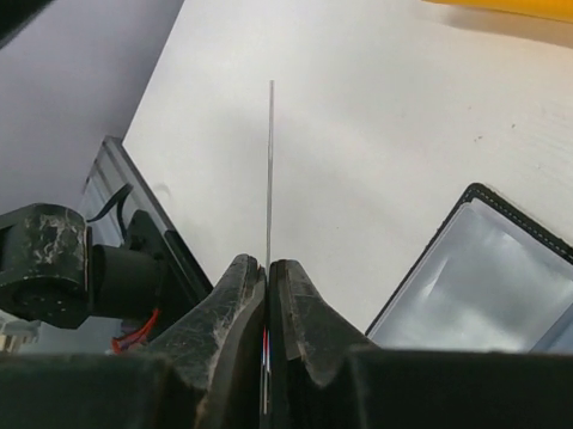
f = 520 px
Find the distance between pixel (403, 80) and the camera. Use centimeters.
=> 31.1 cm
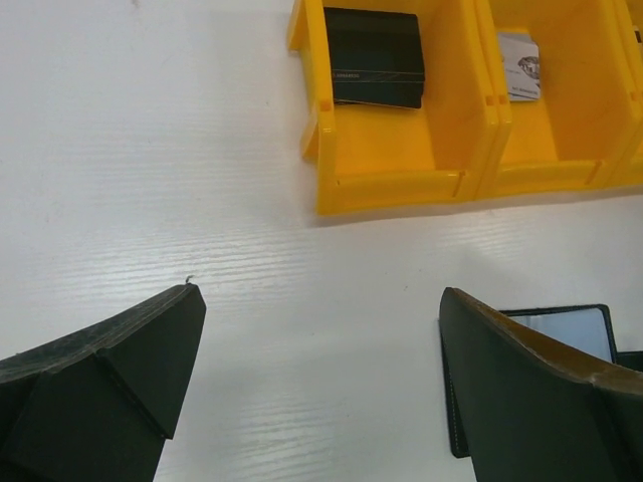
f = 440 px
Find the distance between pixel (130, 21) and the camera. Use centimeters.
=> 32.8 cm
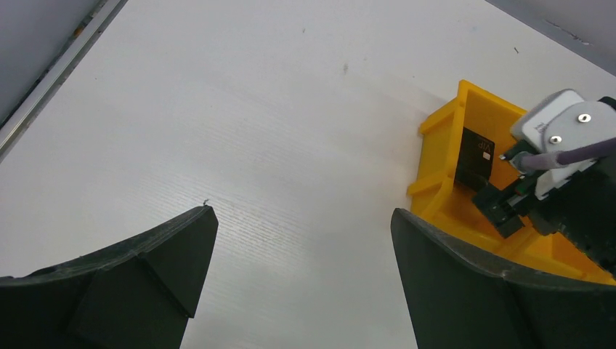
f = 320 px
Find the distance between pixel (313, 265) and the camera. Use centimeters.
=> 33.2 cm
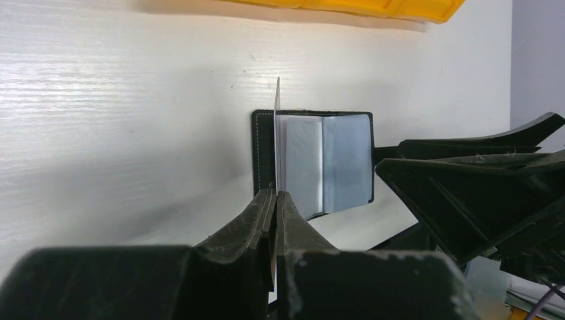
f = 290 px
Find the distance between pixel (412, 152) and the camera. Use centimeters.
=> 27.3 cm
